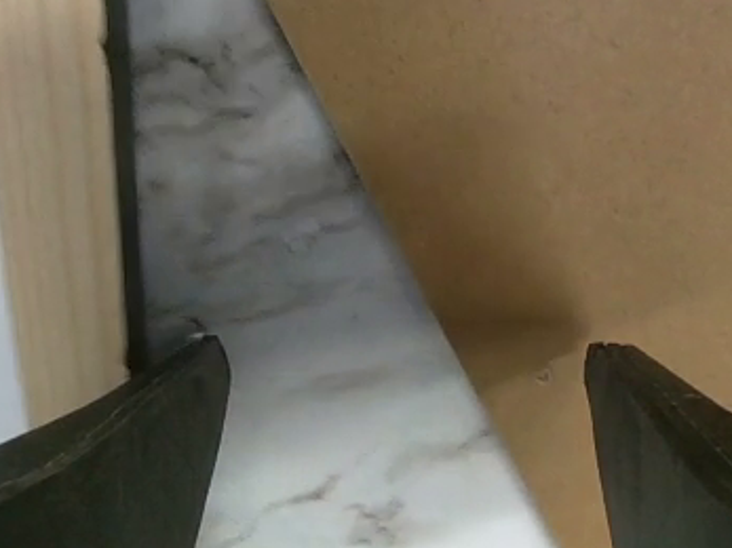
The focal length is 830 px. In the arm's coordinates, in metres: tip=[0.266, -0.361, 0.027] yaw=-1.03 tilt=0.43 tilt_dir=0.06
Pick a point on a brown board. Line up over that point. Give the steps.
Brown board: at (707, 51)
Spot straight below the gripper: (404, 334)
Error right in the picture ≈ 0.052 m
Error up in the picture ≈ 0.052 m
Picture right, in the arm's axes = (cos(yaw), sin(yaw)) = (cos(-1.03), sin(-1.03)) = (0.515, -0.857)
Picture up, in the arm's axes = (-sin(yaw), cos(yaw)) = (0.857, 0.515)
Move = error right * picture right + error up * picture up = 0.052 * (0.515, -0.857) + 0.052 * (0.857, 0.515) = (0.071, -0.018) m
Target = tip + move = (0.266, -0.361) + (0.071, -0.018) = (0.337, -0.379) m
Distance to move = sqrt(0.071^2 + (-0.018)^2) = 0.073 m
Already lined up (within 0.02 m)? 0.073 >= 0.02, so no
